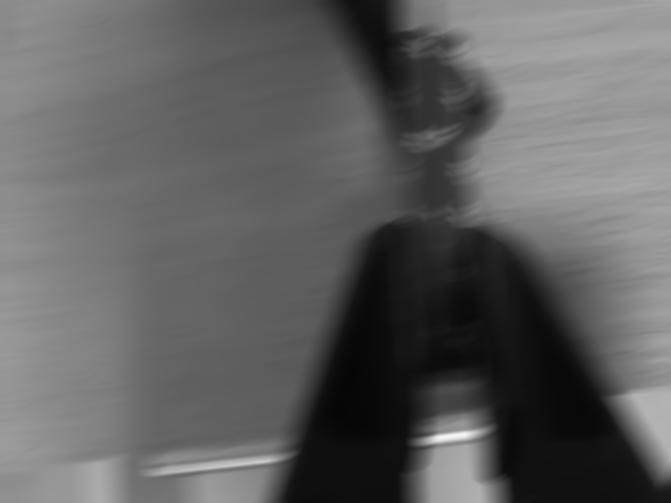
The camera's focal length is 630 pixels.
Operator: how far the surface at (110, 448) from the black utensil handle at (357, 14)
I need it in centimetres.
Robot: about 12.4 centimeters
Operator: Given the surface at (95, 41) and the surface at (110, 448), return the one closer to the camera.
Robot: the surface at (110, 448)
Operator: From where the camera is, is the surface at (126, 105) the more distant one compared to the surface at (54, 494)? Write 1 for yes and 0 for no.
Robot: 0
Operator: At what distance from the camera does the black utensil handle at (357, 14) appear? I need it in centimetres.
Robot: about 16.7 centimeters
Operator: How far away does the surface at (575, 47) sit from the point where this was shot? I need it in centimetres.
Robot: about 16.5 centimeters
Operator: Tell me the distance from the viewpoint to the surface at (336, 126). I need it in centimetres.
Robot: about 16.9 centimeters
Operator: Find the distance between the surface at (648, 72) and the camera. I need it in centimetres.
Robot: about 15.9 centimeters
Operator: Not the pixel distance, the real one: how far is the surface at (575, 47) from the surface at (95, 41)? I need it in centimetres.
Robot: about 13.2 centimeters
